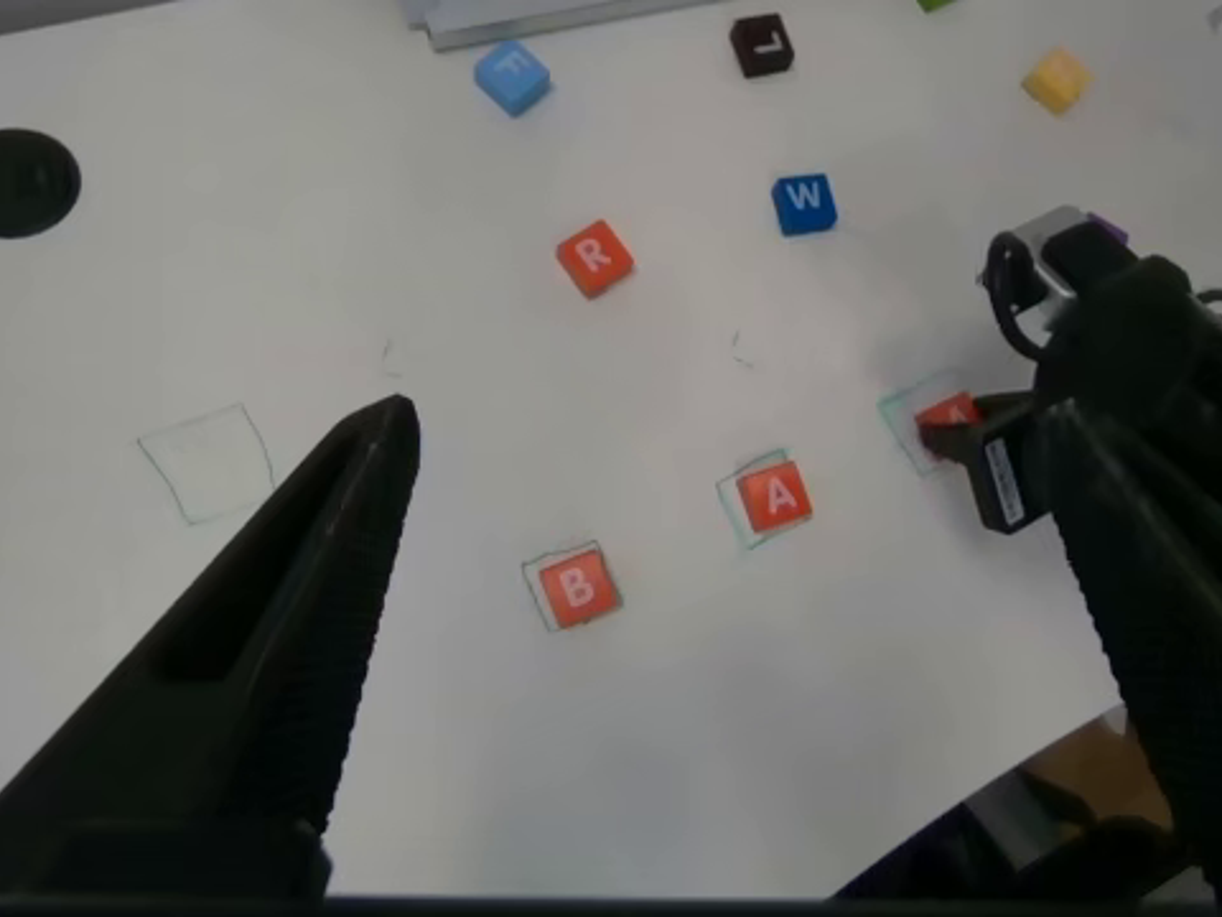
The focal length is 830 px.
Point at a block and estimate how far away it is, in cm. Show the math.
Location: (510, 75)
Endpoints: (488, 53), (535, 100)
Size in pixels = √((535 - 488)² + (100 - 53)²) = 66 px
True size ≈ 3.5 cm
Depth = focal length × true size / size in pixels = 830 × 3.5 / 66 = 44.0 cm
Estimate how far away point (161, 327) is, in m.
0.40
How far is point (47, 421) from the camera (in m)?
0.38
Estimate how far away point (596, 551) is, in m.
0.41
